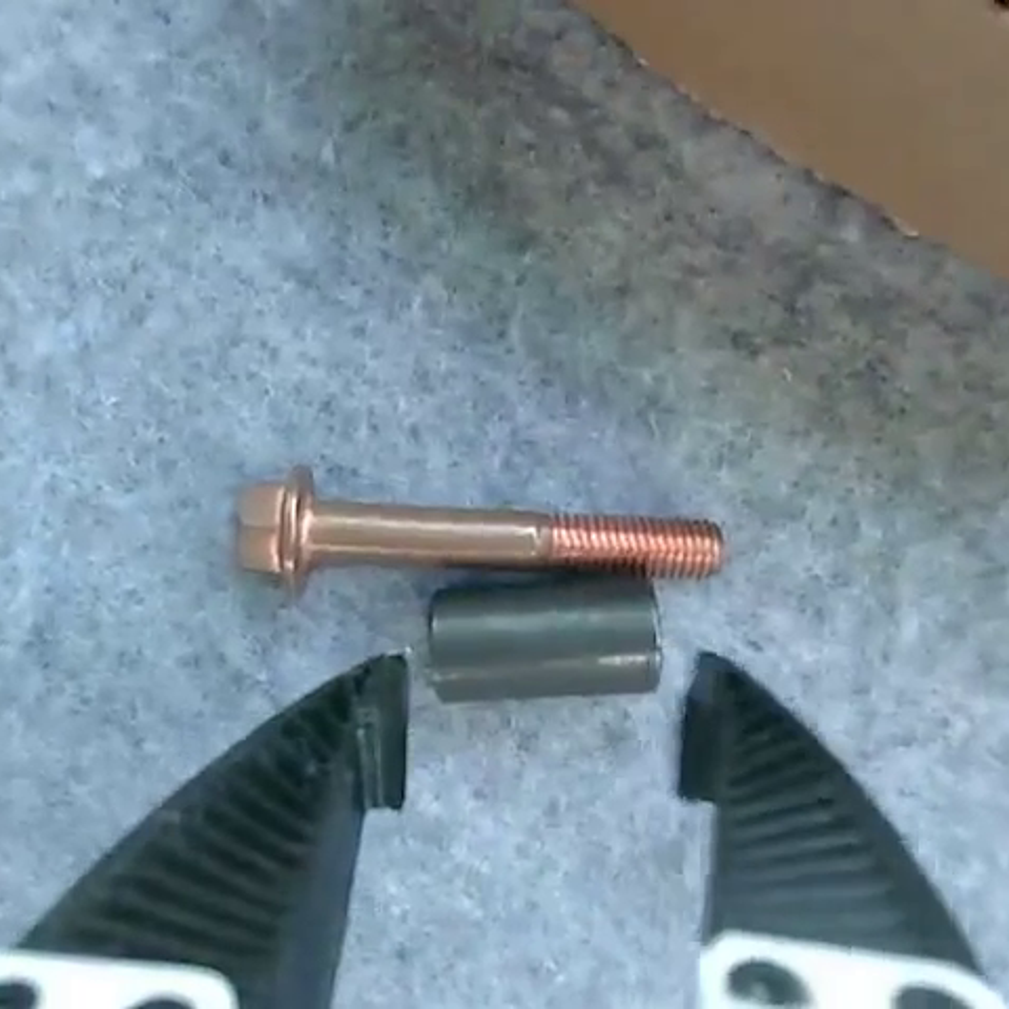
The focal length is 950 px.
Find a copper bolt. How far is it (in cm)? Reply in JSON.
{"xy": [471, 534], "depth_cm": 15.0}
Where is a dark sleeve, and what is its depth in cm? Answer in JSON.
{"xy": [543, 644], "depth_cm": 14.9}
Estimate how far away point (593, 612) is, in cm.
15.0
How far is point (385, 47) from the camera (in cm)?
16.2
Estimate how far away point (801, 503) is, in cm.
16.1
